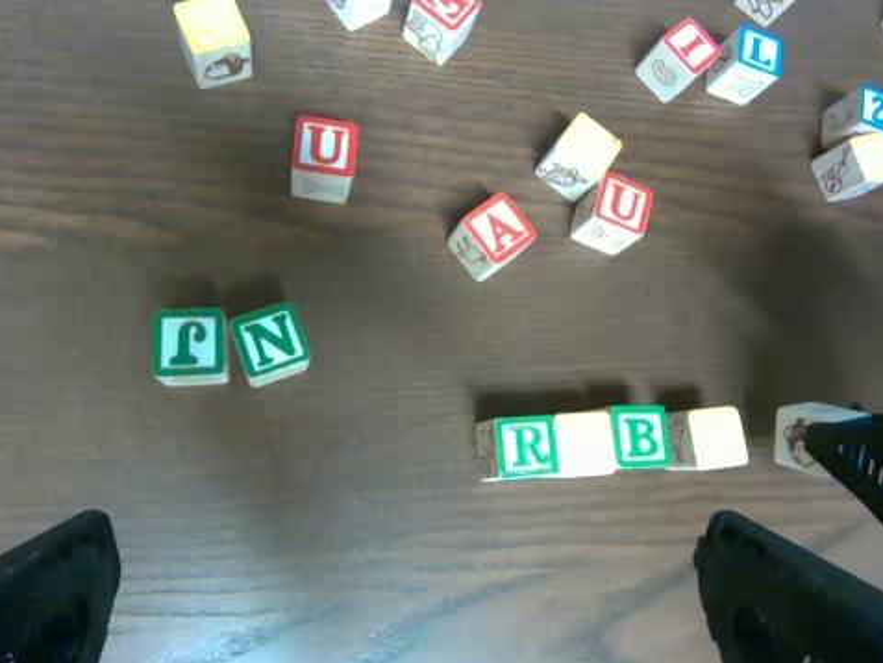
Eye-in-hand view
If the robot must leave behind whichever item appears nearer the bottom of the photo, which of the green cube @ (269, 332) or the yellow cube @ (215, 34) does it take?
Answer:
The yellow cube.
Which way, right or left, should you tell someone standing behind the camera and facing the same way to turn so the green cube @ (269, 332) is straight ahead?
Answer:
Left.
